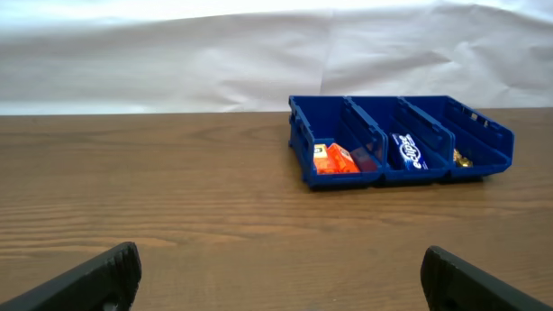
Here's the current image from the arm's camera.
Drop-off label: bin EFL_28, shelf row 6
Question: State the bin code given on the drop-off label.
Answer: The bin code is EFL_28.

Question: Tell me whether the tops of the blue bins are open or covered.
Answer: Open at the top

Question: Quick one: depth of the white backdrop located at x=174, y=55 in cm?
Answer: 53.4

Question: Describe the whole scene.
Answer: Three joined blue plastic bins sit toward the back right of a brown wood-grain table, each holding something small, including orange packaging, a blue wrapper and a gold-coloured item. A wrinkled white sheet covers the background. Two dark gripper fingers show at the lower left and right edges.

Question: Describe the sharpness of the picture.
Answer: Slightly soft, with little fine detail

